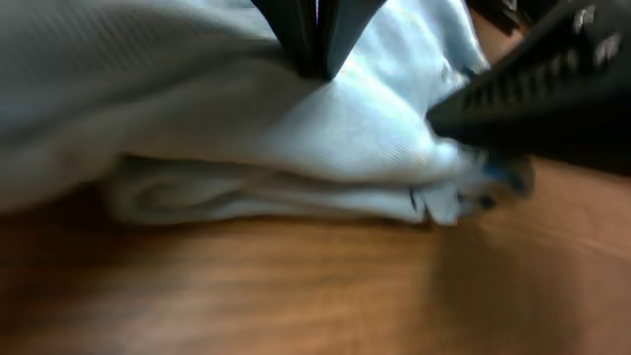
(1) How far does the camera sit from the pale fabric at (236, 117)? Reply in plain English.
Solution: I'd estimate 9.8 cm.
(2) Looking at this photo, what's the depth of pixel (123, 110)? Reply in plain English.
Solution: The depth is 8.3 cm.
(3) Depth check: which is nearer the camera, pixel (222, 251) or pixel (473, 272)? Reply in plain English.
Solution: Pixel (222, 251) sits closer.
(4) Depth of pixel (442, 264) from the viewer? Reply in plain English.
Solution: 14.5 cm.
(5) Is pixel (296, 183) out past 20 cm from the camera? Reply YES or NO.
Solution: NO
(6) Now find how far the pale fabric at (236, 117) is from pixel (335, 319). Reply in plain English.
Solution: Just about 7.2 cm.
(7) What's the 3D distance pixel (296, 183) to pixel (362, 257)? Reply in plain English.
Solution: Roughly 3.8 cm.
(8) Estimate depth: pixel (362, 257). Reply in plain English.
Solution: About 12.2 cm from the camera.
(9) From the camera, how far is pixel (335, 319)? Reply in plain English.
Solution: Approximately 10.4 cm.
